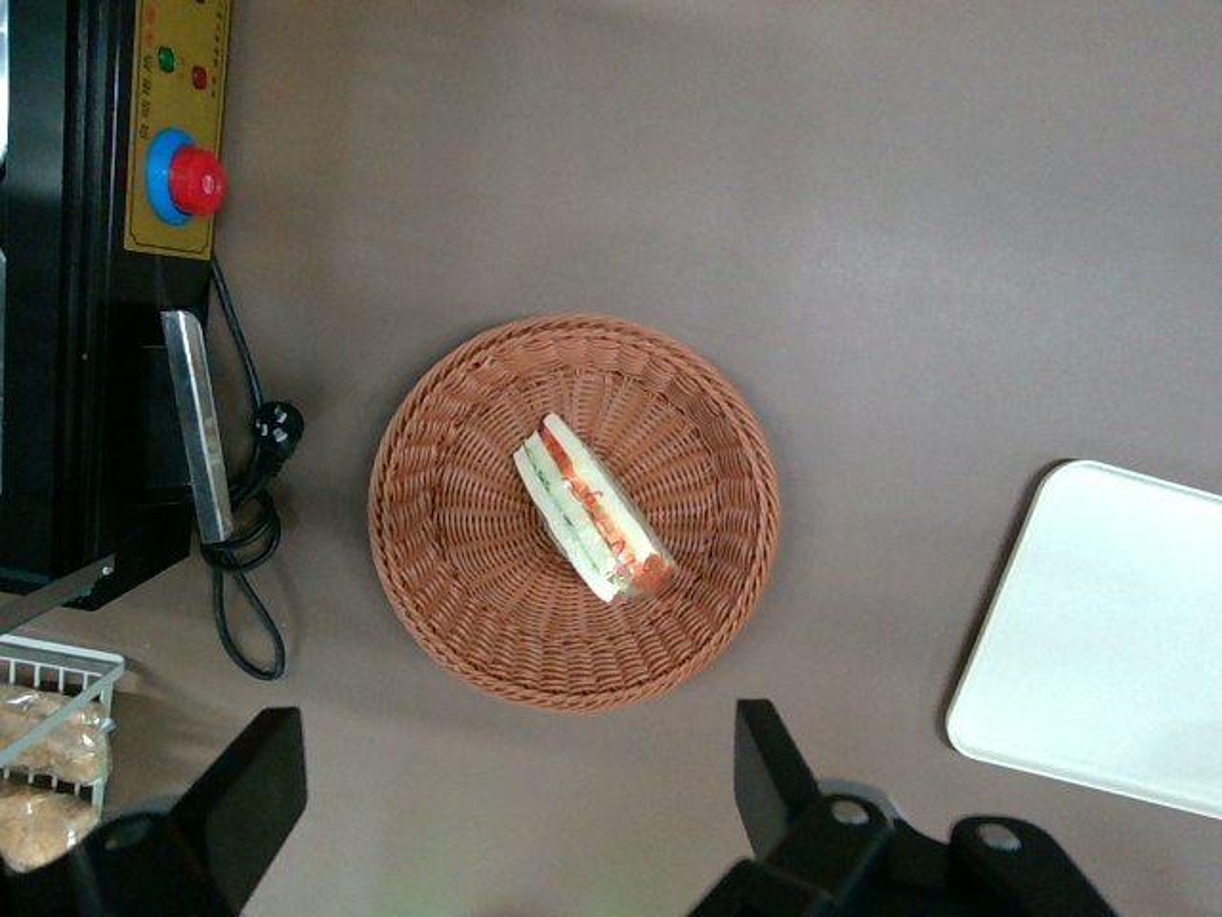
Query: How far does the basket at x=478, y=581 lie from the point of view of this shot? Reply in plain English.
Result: The camera sees the basket at x=478, y=581 at a depth of 58.2 centimetres.
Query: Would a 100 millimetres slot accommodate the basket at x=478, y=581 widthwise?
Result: no
